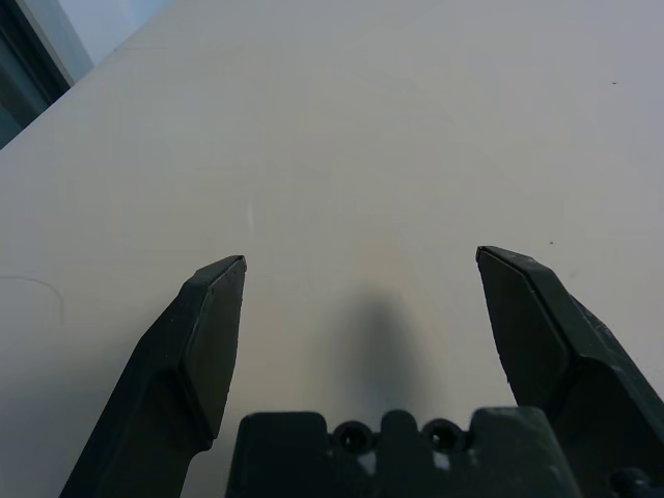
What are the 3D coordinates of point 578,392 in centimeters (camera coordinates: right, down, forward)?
(4.8, 2.7, 7.9)

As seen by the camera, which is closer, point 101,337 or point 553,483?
point 553,483

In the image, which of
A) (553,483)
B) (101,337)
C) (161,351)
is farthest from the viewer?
(101,337)

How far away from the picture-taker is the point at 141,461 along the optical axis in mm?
71

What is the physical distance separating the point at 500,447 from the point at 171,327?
66 mm

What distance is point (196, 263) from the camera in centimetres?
18.8

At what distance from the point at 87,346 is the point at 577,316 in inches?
6.70

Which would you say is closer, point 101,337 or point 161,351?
point 161,351

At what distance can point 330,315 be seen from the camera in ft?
0.54

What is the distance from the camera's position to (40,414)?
14.5cm

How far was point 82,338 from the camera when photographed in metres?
0.17

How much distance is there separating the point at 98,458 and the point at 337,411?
0.09 m

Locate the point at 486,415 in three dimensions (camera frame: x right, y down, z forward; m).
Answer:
(0.024, 0.025, 0.063)

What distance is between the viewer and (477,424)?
0.203 ft

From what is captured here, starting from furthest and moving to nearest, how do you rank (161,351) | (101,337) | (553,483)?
(101,337)
(161,351)
(553,483)

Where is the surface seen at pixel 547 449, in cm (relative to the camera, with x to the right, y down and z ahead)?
(3.1, 2.8, 5.8)

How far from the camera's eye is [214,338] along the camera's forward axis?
0.10 metres

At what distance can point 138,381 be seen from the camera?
0.248 feet

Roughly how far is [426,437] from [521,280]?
0.170ft

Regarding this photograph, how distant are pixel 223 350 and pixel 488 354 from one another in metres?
0.10

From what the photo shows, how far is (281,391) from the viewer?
14.4cm

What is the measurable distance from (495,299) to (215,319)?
2.88 inches
